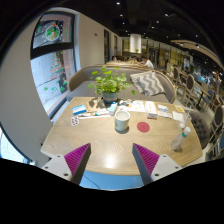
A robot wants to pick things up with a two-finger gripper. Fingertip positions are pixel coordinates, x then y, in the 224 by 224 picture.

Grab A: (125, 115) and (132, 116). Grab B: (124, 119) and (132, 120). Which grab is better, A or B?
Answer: B

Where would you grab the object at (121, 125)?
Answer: [[113, 120], [129, 122]]

